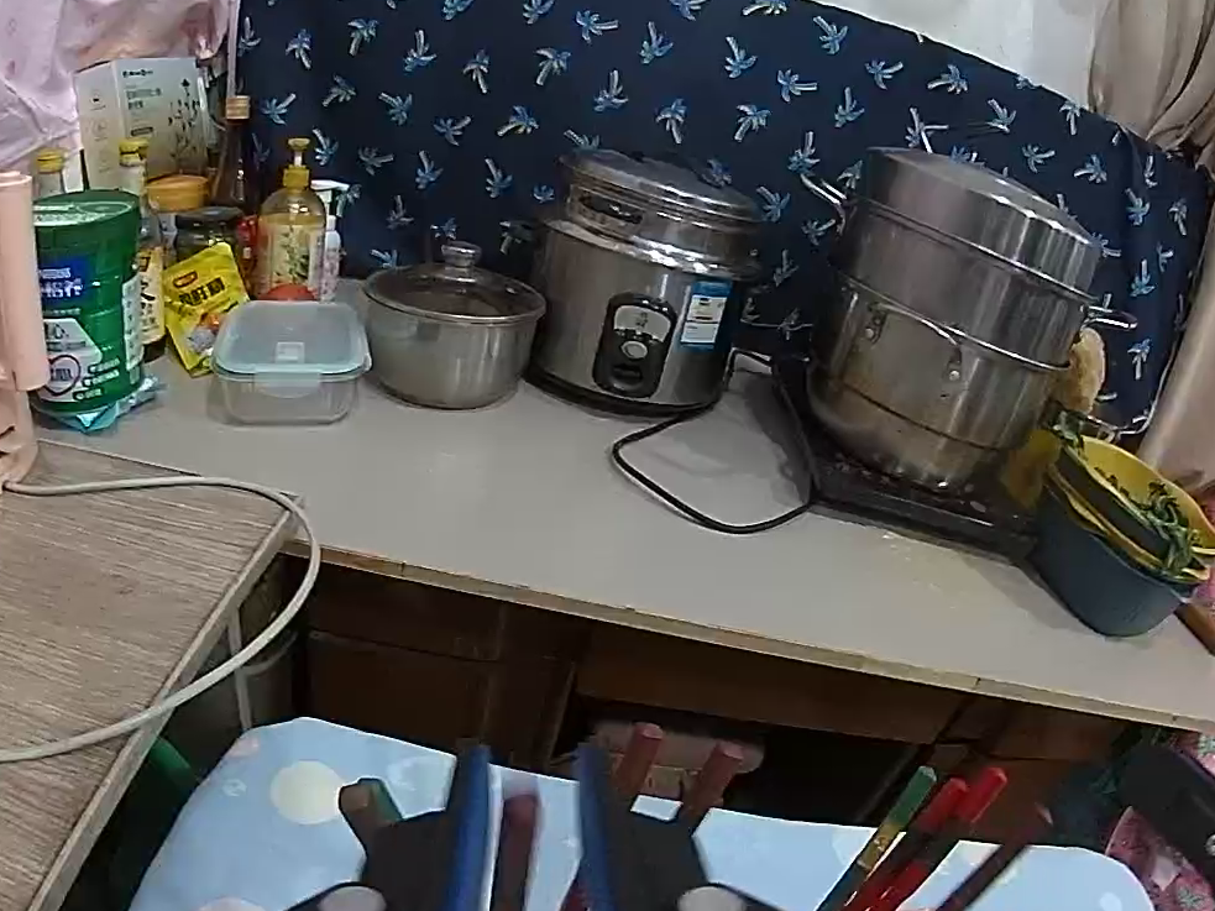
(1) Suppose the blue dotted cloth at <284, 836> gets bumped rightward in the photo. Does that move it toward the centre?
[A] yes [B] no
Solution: A
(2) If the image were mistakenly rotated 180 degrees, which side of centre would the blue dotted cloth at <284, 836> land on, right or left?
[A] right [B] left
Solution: A
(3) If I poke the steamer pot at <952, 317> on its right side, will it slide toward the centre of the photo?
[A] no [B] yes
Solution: B
